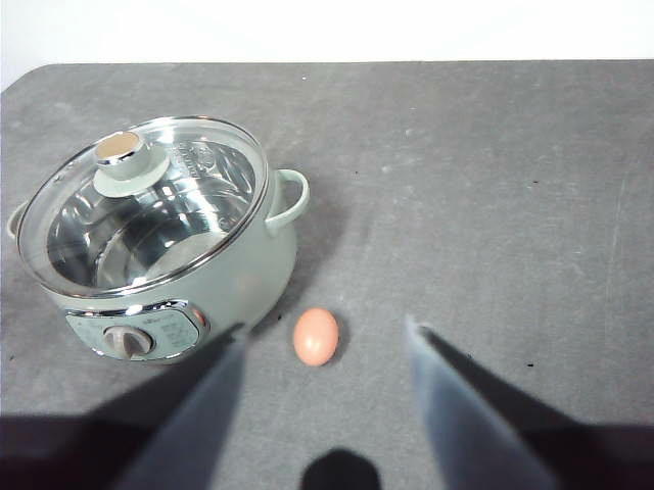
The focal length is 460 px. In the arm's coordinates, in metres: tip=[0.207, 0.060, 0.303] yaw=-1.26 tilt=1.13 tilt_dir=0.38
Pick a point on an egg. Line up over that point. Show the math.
Egg: at (317, 327)
Going straight down, the gripper lands: below the picture
Error right in the picture ≈ -0.048 m
Error up in the picture ≈ 0.166 m
Picture right, in the arm's axes = (cos(yaw), sin(yaw)) = (cos(-1.26), sin(-1.26)) = (0.306, -0.952)
Picture up, in the arm's axes = (-sin(yaw), cos(yaw)) = (0.952, 0.306)
Move = error right × picture right + error up × picture up = -0.048 × (0.306, -0.952) + 0.166 × (0.952, 0.306) = (0.143, 0.096) m
Goal = tip + move = (0.207, 0.060) + (0.143, 0.096) = (0.350, 0.156) m
Distance to move = √(0.143² + 0.096²) = 0.172 m
Lined up to begin with (within 0.02 m)? 0.172 ≥ 0.02, so no
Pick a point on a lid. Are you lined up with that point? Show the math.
Lid: at (157, 196)
Going straight down, the gripper lands: below the picture
Error right in the picture ≈ -0.223 m
Error up in the picture ≈ 0.314 m
Picture right, in the arm's axes = (cos(yaw), sin(yaw)) = (cos(-1.26), sin(-1.26)) = (0.306, -0.952)
Picture up, in the arm's axes = (-sin(yaw), cos(yaw)) = (0.952, 0.306)
Move = error right × picture right + error up × picture up = -0.223 × (0.306, -0.952) + 0.314 × (0.952, 0.306) = (0.231, 0.308) m
Goal = tip + move = (0.207, 0.060) + (0.231, 0.308) = (0.438, 0.368) m
Distance to move = √(0.231² + 0.308²) = 0.385 m
Lined up (within 0.02 m)? 0.385 ≥ 0.02, so no
